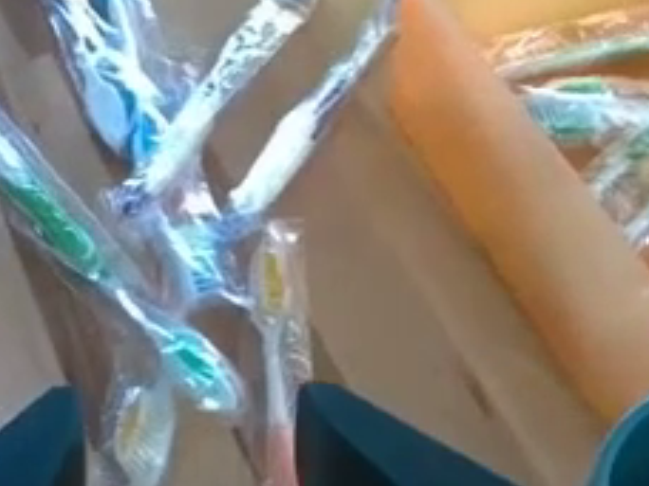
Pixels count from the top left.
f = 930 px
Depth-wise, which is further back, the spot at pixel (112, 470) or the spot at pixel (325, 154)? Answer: spot at pixel (325, 154)
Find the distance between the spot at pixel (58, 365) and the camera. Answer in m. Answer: 0.296
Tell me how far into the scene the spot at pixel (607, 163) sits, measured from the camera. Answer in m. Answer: 0.383
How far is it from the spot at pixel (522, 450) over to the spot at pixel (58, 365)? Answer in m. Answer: 0.153
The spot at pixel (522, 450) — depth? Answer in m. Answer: 0.317
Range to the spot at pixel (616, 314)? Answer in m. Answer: 0.303
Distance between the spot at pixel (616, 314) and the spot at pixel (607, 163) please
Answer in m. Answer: 0.096
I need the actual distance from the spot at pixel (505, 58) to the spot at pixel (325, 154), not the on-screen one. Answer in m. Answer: 0.090
